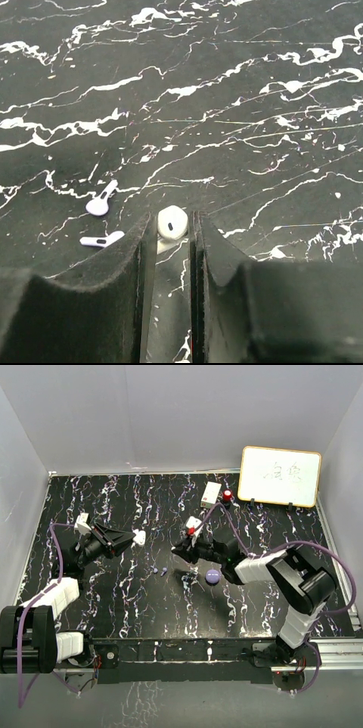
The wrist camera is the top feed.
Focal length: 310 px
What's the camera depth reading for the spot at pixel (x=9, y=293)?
35mm
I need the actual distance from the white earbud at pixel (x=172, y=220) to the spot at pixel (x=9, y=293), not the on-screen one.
111mm
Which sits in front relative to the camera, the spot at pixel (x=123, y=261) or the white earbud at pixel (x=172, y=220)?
the spot at pixel (x=123, y=261)
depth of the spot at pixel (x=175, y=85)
309mm
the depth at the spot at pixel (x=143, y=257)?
111mm
